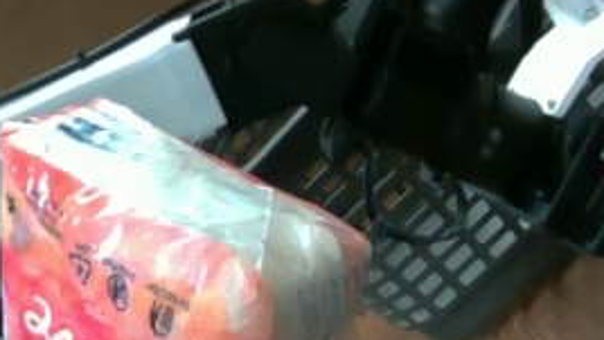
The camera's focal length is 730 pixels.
Q: From the camera, how far is the spot at x=544, y=91? Measure in centimeters.
A: 41.7 cm.
Q: Need to know if the spot at x=474, y=334 is further from the camera than the spot at x=280, y=32. (yes/no)
A: Yes.
Q: I'm checking: the spot at x=129, y=41 further than 23 cm from the camera? (yes/no)
A: Yes.
